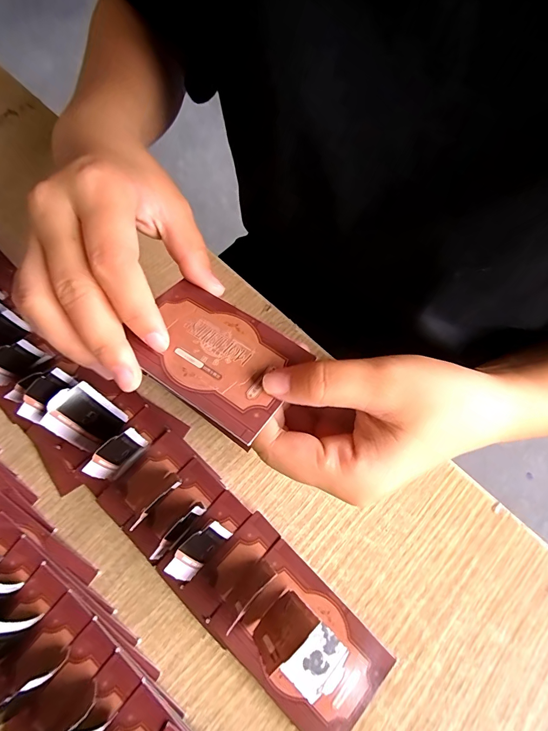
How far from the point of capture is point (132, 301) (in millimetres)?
146

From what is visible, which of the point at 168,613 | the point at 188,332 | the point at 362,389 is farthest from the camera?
the point at 168,613

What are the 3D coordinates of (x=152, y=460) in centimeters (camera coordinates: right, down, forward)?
(-7.2, 5.6, 21.7)

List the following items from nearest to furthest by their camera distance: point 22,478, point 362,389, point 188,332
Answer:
point 362,389, point 188,332, point 22,478

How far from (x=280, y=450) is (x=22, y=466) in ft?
0.571

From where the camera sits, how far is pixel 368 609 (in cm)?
19.8

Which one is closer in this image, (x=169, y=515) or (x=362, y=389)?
(x=362, y=389)

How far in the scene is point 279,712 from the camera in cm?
18.0

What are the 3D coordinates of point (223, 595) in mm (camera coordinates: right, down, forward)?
(-26, 119, 190)

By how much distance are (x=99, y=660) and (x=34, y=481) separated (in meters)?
0.103

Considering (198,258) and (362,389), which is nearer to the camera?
(362,389)

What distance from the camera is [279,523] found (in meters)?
0.214

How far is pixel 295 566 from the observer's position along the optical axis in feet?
0.649

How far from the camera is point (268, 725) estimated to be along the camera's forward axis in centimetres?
17.8

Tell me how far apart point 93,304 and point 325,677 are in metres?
0.207

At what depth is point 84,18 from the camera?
2035 mm

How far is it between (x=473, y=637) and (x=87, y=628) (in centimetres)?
20.0

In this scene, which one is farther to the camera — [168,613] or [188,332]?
[168,613]

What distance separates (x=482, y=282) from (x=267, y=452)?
133mm

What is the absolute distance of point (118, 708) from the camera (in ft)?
0.563

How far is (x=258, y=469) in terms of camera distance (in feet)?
0.739

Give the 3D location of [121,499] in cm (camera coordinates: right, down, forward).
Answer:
(-8.7, 7.6, 20.9)
